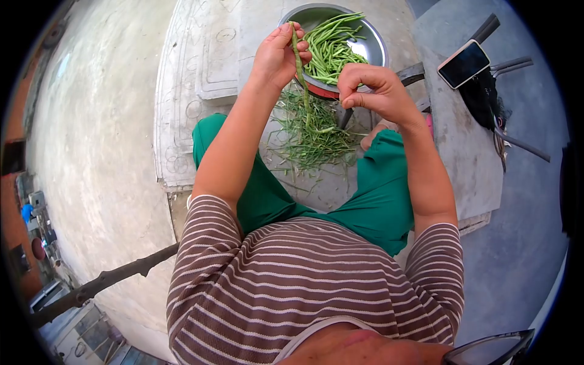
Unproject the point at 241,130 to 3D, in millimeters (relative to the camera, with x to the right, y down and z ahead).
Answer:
(-70, -91, 270)

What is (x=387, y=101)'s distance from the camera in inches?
7.67

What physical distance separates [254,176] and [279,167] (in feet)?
1.404

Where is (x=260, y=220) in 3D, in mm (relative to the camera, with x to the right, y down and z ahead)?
(-66, 72, 438)

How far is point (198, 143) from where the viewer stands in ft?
1.090

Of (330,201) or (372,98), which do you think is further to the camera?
(330,201)

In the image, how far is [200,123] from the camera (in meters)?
0.329

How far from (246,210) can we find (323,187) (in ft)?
1.753

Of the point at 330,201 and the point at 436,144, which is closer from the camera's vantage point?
the point at 436,144

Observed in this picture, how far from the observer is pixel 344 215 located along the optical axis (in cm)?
47.3

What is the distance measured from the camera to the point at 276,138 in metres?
0.839

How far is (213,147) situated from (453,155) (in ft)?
1.836

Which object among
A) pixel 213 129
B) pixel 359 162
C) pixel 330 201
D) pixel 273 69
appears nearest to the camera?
pixel 273 69

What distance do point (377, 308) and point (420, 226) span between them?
20.3 cm

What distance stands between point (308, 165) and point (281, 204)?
423 mm

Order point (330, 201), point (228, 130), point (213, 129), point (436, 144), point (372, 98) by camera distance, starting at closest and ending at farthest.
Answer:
point (372, 98) → point (228, 130) → point (213, 129) → point (436, 144) → point (330, 201)

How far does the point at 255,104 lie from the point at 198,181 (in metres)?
0.163

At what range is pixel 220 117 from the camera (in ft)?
1.049

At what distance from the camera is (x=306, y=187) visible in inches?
34.33

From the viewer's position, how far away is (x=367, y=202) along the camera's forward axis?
1.398ft

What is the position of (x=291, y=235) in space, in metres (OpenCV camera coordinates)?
(0.006, 0.074, 0.303)

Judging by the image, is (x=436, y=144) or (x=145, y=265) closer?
(x=436, y=144)

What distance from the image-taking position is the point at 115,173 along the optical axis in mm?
1492
